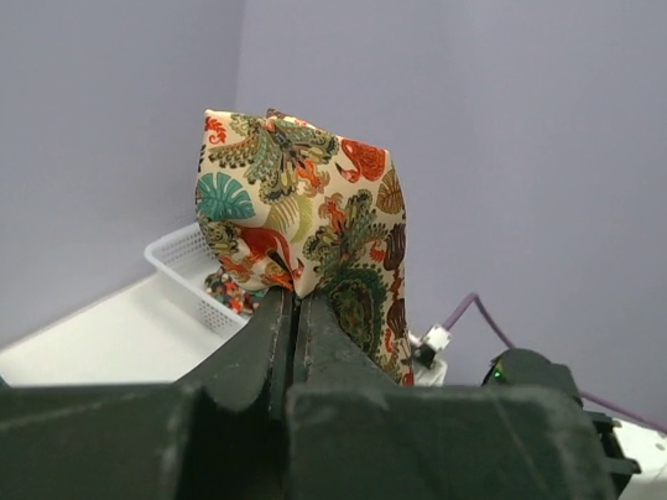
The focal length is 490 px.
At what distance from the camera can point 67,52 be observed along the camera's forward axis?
1.981 feet

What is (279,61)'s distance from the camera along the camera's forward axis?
84.6 cm

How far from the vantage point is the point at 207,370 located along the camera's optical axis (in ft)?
0.270

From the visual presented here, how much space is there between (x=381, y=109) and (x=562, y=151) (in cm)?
27.9

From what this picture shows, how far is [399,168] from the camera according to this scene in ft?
2.654

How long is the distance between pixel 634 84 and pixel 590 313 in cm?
32.9

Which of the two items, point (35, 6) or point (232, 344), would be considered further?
point (35, 6)

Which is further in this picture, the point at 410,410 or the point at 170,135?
the point at 170,135

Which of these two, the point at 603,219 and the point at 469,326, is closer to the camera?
the point at 603,219

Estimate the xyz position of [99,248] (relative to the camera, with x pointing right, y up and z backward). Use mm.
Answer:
(-403, 3, -818)

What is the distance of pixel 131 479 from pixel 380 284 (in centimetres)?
13.8

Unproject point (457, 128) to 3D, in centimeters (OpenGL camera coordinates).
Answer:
(18.6, 18.4, -73.2)

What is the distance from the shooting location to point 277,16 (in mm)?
813

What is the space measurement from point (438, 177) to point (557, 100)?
0.663 ft

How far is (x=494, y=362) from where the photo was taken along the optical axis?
438 millimetres

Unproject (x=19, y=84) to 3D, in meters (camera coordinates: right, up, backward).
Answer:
(-0.386, 0.203, -0.573)

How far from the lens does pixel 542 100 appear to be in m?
0.659

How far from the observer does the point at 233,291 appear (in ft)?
3.060

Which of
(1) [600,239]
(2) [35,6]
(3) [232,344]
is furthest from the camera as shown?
(1) [600,239]

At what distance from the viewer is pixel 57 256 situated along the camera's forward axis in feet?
2.472

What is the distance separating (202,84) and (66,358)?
50.8cm

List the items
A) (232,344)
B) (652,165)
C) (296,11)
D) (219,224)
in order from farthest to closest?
(296,11)
(652,165)
(219,224)
(232,344)

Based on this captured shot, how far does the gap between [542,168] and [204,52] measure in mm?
568
